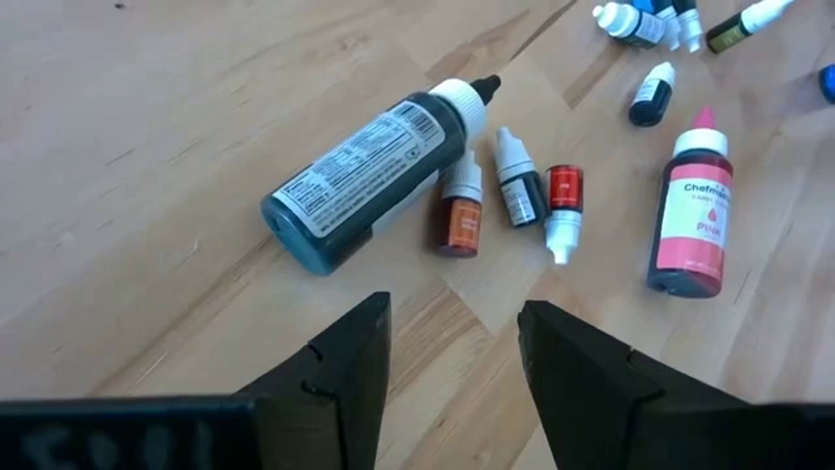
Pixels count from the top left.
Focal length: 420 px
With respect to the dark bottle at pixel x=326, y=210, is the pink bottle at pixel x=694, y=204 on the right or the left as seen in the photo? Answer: Right.
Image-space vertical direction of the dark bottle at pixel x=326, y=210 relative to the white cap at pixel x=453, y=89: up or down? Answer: Down.
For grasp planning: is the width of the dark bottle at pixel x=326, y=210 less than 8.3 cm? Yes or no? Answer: Yes.
